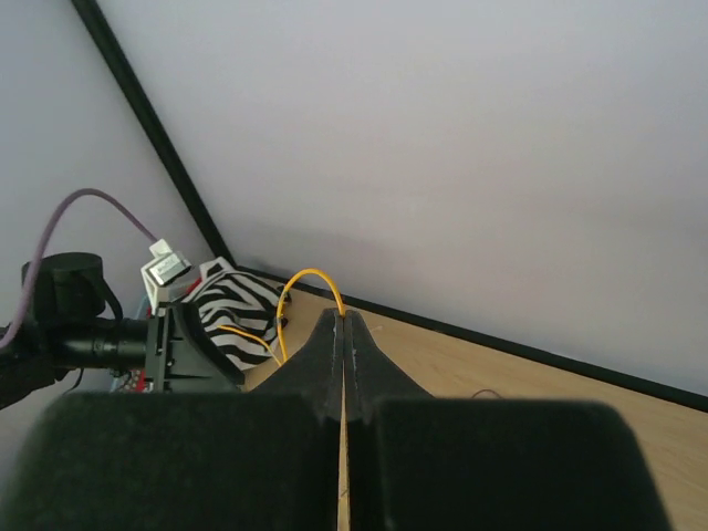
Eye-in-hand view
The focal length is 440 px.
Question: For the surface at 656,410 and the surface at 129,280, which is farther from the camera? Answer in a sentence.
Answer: Between the surface at 129,280 and the surface at 656,410, the one that lies farther from the camera is the surface at 129,280.

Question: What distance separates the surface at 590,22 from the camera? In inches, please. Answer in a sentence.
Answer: The depth of the surface at 590,22 is 15.7in.

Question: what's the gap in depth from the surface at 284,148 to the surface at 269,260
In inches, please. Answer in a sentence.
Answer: The offset in depth of the surface at 269,260 relative to the surface at 284,148 is 11.6in.

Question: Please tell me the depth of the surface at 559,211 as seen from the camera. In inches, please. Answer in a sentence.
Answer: From the lens, the surface at 559,211 is about 21.5in away.

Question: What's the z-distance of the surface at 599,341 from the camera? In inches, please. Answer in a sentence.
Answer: The distance between the camera and the surface at 599,341 comes out to 26.0in.

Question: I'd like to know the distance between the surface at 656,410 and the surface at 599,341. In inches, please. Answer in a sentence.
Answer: Between the surface at 656,410 and the surface at 599,341, the distance is 4.6in.

